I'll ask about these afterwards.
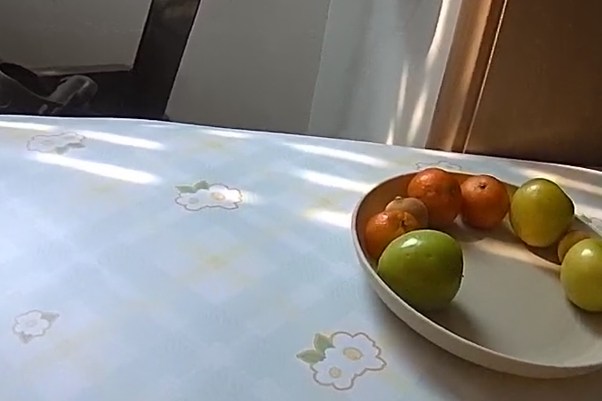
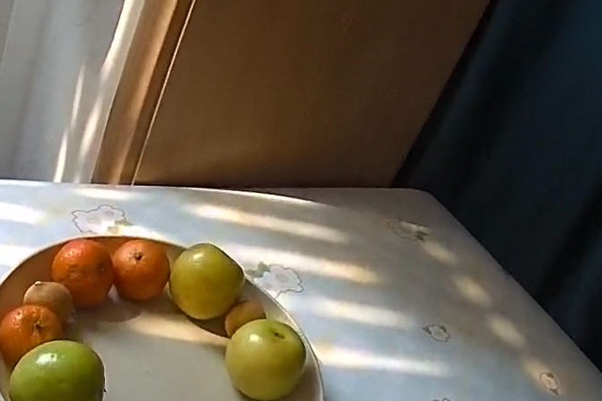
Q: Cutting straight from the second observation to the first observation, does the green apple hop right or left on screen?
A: right
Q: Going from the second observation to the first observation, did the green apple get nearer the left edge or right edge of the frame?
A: right edge
